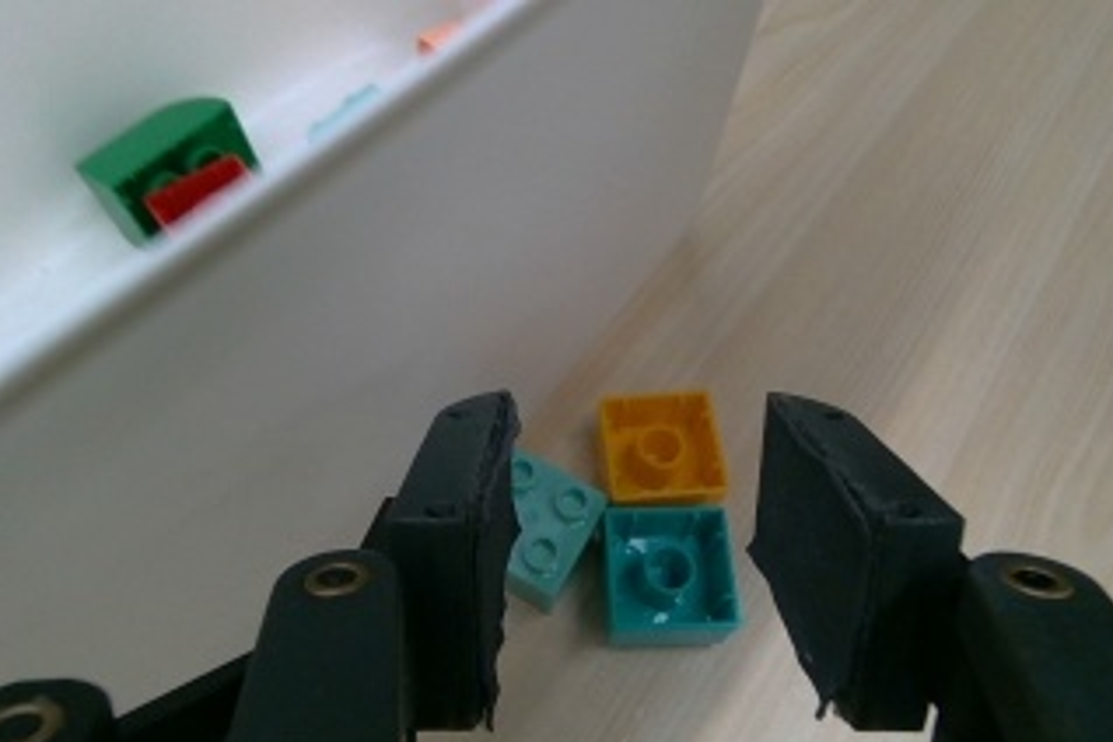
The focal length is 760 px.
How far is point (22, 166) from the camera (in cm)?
22.9
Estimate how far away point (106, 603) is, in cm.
9.0
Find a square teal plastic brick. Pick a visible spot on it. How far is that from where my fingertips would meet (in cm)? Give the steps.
Where the fingertips would meet: at (638, 470), depth ≈ 11.4 cm
Square teal plastic brick: at (670, 554), depth ≈ 19.8 cm
Ahead = object depth − fingertip depth = 19.8 − 11.4 = 8.4 cm
Right of the fingertips ≈ 1.5 cm
Down from the fingertips ≈ 2.7 cm
Straight-line distance = √(ahead² + right² + down²) = √(8.4² + 1.5² + 2.7²) = 8.9 cm
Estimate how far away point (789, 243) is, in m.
0.276
